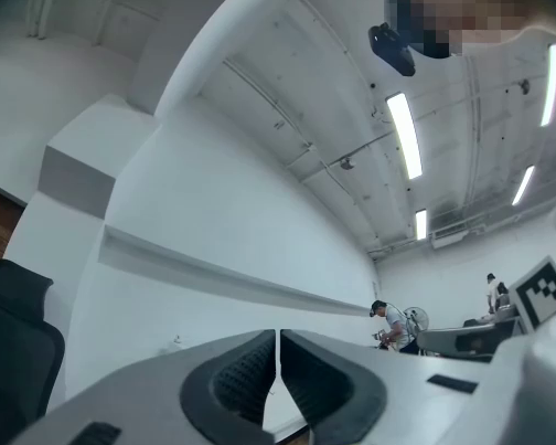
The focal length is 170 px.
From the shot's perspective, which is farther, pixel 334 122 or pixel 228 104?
pixel 334 122

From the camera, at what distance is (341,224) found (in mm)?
3191

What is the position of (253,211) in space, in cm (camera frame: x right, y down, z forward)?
(-20.9, -9.5, 139.4)

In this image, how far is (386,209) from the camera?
3.10m

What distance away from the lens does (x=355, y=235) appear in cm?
355.5

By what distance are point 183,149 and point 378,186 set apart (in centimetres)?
292.0

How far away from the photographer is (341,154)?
2.21 m

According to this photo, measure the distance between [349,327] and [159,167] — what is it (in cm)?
301.2

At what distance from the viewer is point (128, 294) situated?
62.9 centimetres

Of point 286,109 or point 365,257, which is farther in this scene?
point 365,257

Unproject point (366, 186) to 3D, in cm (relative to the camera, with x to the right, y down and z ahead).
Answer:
(153.5, -65.9, 271.2)

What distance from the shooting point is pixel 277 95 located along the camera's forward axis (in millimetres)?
1681

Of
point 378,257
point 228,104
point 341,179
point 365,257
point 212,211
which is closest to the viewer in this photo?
point 212,211

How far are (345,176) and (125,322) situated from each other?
3014mm

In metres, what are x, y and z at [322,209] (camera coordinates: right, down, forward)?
(0.728, -0.224, 2.681)

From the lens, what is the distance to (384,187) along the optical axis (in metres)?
2.69

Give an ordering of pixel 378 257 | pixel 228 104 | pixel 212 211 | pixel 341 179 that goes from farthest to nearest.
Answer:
pixel 378 257
pixel 341 179
pixel 228 104
pixel 212 211

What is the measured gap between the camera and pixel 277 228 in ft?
5.11

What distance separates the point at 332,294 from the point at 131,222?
6.720ft

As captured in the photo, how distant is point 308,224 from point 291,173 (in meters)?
0.77

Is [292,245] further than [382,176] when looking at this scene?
No

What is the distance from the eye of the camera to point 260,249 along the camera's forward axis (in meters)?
1.28

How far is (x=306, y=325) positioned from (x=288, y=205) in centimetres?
131.7
